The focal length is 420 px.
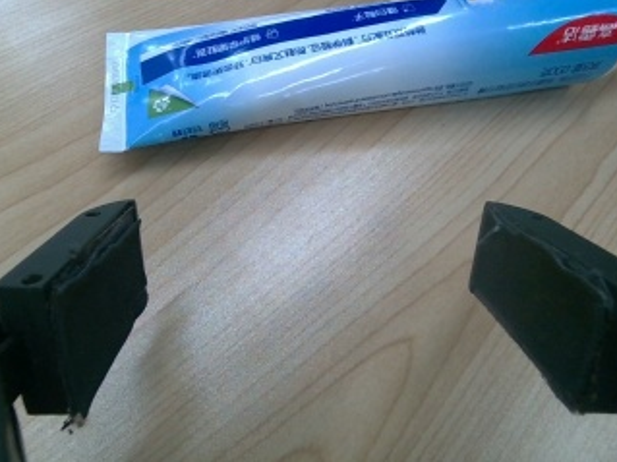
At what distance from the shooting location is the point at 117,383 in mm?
109

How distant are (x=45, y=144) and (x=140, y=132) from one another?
0.124ft

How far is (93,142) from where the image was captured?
0.470 ft

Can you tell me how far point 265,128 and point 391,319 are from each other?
0.266ft

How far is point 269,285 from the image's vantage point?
0.127 m

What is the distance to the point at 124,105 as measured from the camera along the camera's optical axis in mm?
141

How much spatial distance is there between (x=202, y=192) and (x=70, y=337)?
0.078 metres

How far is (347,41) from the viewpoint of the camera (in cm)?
14.0

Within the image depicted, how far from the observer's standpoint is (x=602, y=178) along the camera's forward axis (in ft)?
0.532

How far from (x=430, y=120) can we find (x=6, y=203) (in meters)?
0.153

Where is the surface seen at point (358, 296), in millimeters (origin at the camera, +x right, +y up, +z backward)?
(15, -20, -129)

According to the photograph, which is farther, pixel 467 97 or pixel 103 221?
pixel 467 97

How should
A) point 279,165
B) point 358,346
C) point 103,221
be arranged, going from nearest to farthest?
point 103,221, point 358,346, point 279,165

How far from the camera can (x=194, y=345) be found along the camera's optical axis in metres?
0.116

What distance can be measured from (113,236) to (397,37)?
11.2 cm

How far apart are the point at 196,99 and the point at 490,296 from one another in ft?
0.340

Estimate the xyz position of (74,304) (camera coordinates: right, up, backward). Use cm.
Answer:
(-4.0, -1.2, -6.8)

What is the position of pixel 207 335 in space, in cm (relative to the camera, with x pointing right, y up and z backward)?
(-2.9, -3.0, -11.8)

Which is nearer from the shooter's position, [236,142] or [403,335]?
[403,335]

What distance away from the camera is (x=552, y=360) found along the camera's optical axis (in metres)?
0.080

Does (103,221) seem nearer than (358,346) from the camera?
Yes

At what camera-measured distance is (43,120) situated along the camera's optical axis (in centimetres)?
14.5

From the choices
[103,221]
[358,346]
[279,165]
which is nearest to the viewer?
[103,221]
